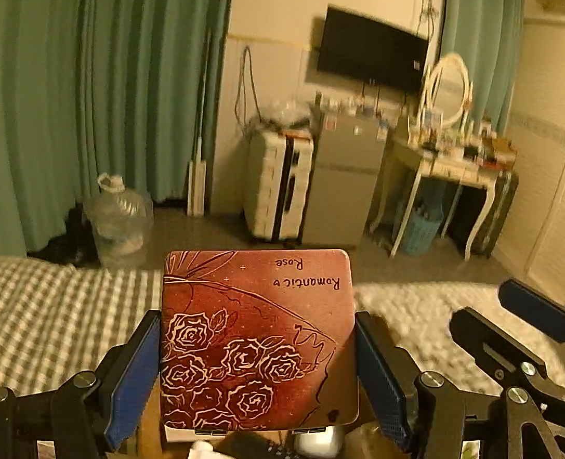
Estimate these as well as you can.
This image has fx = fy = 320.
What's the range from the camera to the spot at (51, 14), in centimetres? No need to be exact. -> 103 centimetres
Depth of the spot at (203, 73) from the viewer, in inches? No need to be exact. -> 70 inches
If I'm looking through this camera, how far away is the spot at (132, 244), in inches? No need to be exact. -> 56 inches
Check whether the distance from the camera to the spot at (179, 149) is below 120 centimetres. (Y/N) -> N
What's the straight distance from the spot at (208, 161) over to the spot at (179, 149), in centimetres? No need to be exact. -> 21 centimetres
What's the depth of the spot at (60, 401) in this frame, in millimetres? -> 57 millimetres
